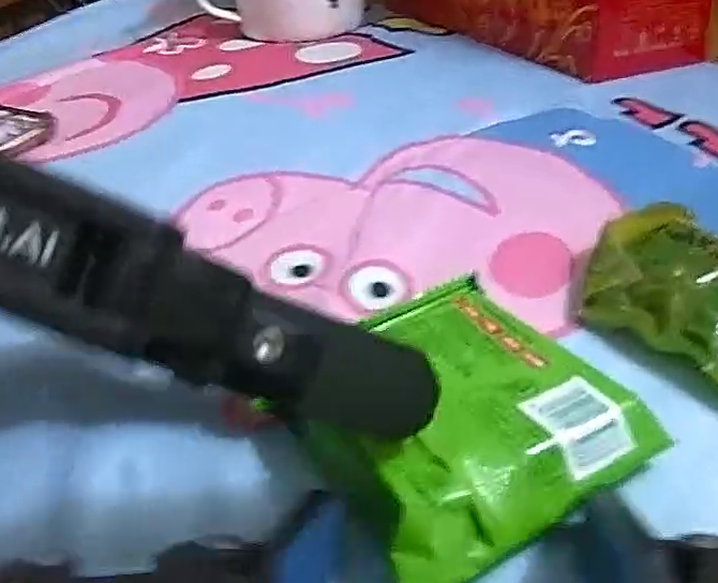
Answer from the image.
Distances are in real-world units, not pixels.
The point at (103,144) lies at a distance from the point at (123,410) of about 19 centimetres.
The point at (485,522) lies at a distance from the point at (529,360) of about 5 centimetres.
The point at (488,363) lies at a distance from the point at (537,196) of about 12 centimetres.
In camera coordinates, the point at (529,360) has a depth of 17 centimetres.
